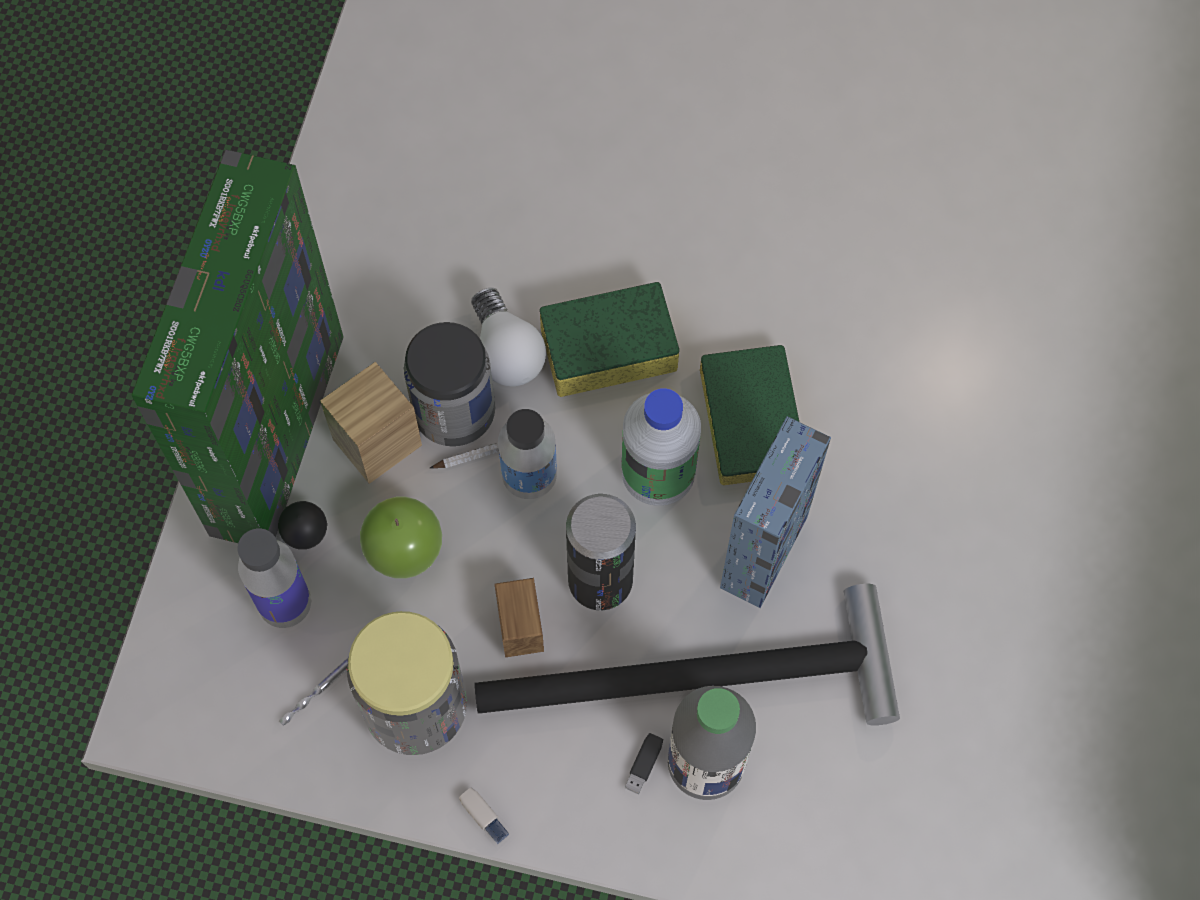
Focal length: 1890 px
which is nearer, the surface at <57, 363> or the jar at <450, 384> jar at <450, 384>
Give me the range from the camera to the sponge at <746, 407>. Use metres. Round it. 1.6
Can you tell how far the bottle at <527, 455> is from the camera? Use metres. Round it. 1.5
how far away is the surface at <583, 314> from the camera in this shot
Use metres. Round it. 1.6
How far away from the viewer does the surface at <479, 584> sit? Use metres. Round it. 1.5
